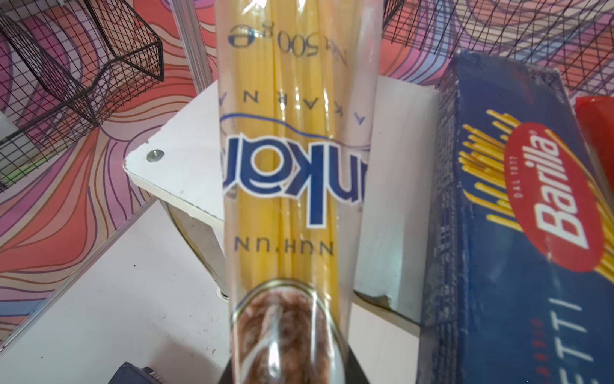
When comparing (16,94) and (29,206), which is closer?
(16,94)

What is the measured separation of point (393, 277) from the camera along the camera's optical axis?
0.138 m

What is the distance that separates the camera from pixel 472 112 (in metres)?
0.159

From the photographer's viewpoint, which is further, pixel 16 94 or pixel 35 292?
pixel 35 292

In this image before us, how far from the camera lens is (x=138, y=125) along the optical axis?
527 mm

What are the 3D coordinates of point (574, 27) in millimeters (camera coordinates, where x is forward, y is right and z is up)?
(326, 315, 183)

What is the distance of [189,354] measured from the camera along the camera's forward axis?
0.401 meters

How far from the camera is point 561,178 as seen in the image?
5.15 inches

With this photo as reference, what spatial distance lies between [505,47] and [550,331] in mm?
401

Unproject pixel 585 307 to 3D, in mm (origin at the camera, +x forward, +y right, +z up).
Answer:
(96, 96, -38)

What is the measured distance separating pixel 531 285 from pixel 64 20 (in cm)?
57.5

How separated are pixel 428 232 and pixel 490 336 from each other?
6.9 cm

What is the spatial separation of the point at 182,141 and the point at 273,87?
0.147 meters

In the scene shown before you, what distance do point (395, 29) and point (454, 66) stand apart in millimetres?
256

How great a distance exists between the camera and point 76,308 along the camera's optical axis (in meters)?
0.428

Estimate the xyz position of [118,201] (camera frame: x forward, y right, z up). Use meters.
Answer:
(0.547, -0.434, -0.020)

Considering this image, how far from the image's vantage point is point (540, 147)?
143mm

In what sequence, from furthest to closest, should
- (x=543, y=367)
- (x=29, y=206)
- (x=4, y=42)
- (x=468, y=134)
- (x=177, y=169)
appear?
1. (x=29, y=206)
2. (x=4, y=42)
3. (x=177, y=169)
4. (x=468, y=134)
5. (x=543, y=367)

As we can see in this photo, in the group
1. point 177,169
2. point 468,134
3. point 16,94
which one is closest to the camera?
point 468,134

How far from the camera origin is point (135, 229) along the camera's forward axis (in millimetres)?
522

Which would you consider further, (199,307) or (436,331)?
(199,307)

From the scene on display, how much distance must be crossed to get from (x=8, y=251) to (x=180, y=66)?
0.464m

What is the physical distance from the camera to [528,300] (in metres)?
0.097
